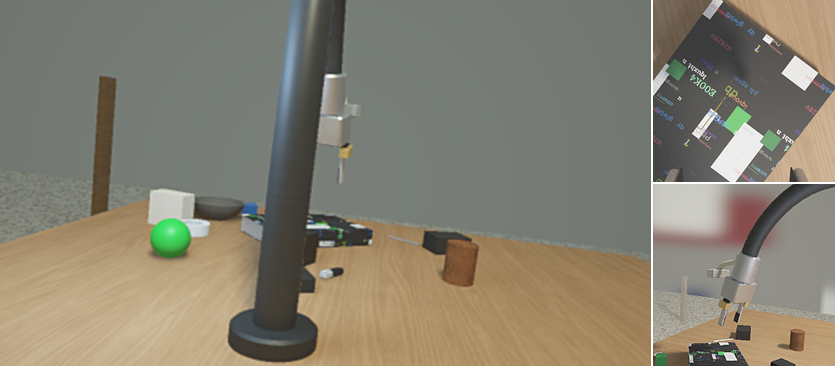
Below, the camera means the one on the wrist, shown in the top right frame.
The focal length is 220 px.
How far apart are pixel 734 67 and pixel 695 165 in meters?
0.103

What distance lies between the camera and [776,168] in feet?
0.794

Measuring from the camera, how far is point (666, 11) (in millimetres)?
238

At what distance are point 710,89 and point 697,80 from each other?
16 mm

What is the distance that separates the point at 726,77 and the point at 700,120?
0.049 meters

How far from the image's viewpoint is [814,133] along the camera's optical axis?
241 millimetres

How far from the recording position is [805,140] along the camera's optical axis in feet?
0.792

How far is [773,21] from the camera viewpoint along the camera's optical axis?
0.239 m

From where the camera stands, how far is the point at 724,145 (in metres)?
0.210

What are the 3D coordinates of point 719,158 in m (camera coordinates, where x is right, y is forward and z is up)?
(-0.024, 0.210, -0.067)

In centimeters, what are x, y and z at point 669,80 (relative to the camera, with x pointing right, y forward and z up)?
(-7.2, 20.8, 1.0)

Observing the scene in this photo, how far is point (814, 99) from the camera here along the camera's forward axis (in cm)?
20.9

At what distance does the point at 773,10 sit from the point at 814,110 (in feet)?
0.384

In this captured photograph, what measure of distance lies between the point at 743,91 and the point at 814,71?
0.071 meters

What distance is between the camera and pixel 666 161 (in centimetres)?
21.0

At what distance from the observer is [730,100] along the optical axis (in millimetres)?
209

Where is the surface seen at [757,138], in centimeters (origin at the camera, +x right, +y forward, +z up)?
(1.3, 21.0, -4.6)
